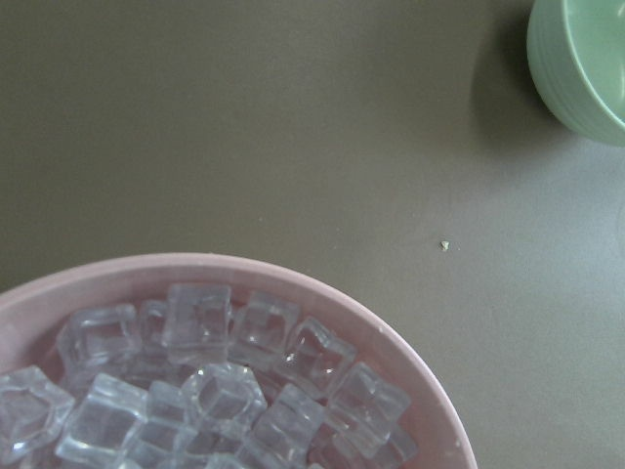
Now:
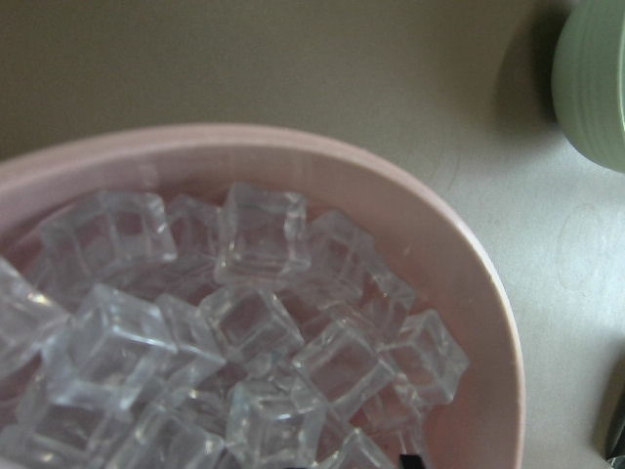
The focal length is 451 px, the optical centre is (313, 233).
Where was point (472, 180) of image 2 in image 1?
[473, 204]
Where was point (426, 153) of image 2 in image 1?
[410, 196]
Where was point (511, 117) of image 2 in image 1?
[502, 131]
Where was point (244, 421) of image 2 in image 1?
out of view
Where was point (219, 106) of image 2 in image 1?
[198, 220]
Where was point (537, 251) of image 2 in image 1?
[589, 250]
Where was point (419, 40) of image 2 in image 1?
[370, 102]
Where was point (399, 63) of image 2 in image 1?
[355, 129]
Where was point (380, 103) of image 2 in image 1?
[345, 168]
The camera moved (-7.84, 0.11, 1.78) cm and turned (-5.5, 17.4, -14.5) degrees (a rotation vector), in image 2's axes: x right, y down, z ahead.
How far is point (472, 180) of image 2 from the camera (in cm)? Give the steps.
Match in image 1: (473, 204)
Lens distortion: small
Corrected for the turn = (473, 204) rotated by (5.5, -17.4, 14.5) degrees = (339, 186)
Shift in x = 339 - 472 = -133 px
Pixels from centre = 339 - 313 = 26 px
Depth = (focal length * move right - pixels from centre * move ahead) / shift = (451 * (-7.84) - 26 * 1.78) / (-133) = (-3535.84 - 46.28) / (-133) = -3582.12 / (-133) = 26.9 cm
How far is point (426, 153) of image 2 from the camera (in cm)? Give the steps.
Match in image 1: (410, 196)
Lens distortion: small
Corrected for the turn = (410, 196) rotated by (5.5, -17.4, 14.5) degrees = (285, 161)
Shift in x = 285 - 426 = -141 px
Pixels from centre = 285 - 313 = -28 px
Depth = (focal length * move right - pixels from centre * move ahead) / shift = (451 * (-7.84) - (-28) * 1.78) / (-141) = (-3535.84 - (-49.84)) / (-141) = -3486 / (-141) = 24.7 cm
